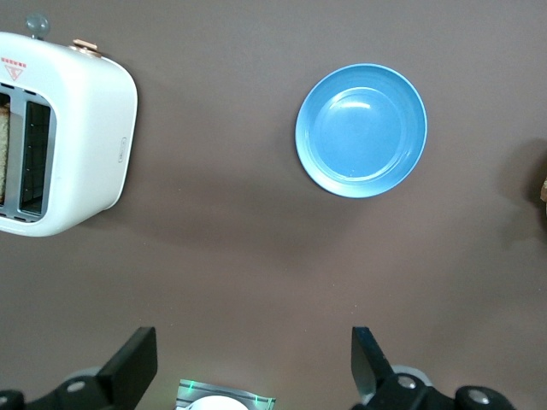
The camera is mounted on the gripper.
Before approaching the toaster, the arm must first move 8.3 inches left and 6.4 inches up.
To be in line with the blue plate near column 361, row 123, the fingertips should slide 5.6 inches right.
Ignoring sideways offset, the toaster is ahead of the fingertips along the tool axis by 7.9 inches.
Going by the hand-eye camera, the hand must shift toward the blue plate up.
